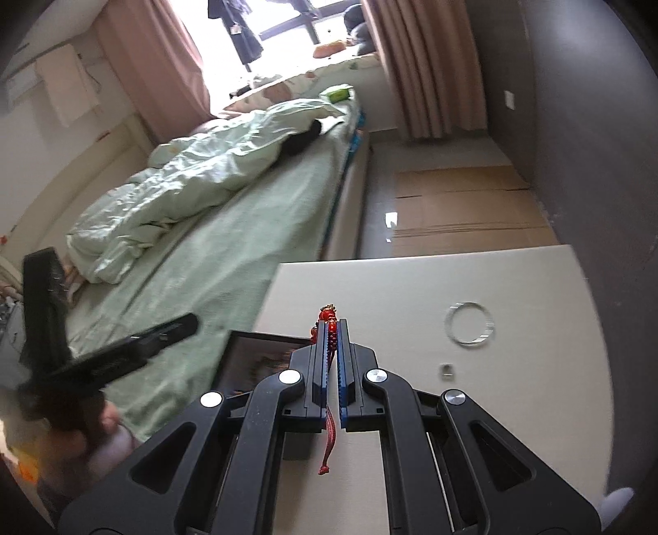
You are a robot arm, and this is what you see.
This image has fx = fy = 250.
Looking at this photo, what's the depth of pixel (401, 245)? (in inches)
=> The camera is 37.4 inches from pixel (401, 245).
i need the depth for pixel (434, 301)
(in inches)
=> About 10.7 inches from the camera.
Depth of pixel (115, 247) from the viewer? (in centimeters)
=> 68.5 centimeters or so.
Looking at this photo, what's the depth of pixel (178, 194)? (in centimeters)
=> Approximately 66.7 centimeters.
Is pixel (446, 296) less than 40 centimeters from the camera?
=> Yes.
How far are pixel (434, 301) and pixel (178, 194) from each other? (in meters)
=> approx 0.758 meters
